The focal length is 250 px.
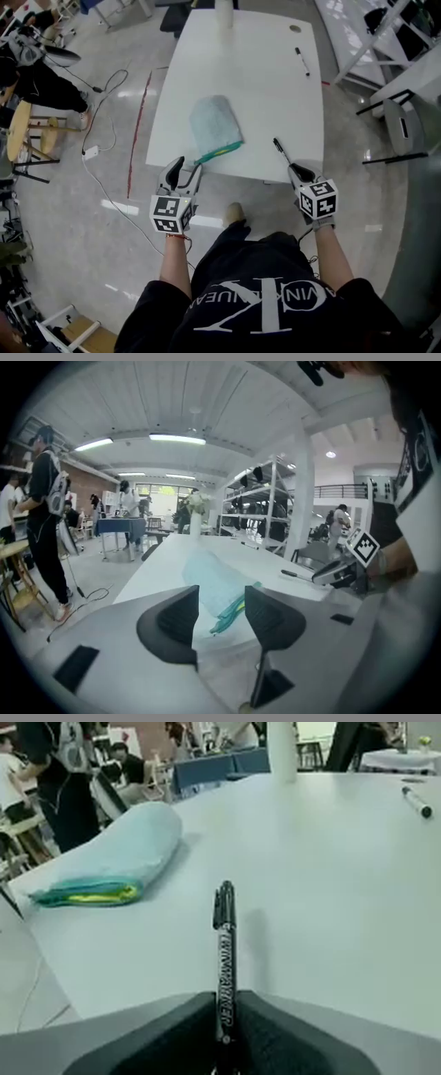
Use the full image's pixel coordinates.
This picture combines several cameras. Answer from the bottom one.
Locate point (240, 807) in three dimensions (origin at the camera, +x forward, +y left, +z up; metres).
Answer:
(0.484, -0.040, 0.180)

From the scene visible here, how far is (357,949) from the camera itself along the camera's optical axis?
0.502ft

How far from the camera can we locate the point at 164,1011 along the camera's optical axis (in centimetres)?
9.6

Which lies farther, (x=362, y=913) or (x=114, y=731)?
(x=114, y=731)

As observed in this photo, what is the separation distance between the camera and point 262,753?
222.7 centimetres

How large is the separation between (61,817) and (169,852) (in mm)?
1480

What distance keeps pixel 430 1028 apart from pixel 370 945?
0.208ft

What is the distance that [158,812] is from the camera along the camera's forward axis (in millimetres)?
343

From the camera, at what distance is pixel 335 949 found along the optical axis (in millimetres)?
157

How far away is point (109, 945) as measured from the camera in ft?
0.667

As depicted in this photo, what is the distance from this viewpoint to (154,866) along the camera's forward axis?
0.906 feet

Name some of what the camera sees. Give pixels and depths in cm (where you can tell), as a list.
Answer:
- pouch (103,859): 28.1 cm
- pen (222,986)

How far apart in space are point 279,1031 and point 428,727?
570.2 centimetres

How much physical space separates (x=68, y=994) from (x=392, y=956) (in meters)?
0.218

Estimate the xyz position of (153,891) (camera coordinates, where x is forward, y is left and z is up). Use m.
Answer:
(0.266, 0.071, 0.006)

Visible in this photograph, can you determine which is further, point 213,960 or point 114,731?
point 114,731

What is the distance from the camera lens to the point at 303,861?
0.856 ft

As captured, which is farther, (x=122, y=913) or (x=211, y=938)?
(x=122, y=913)
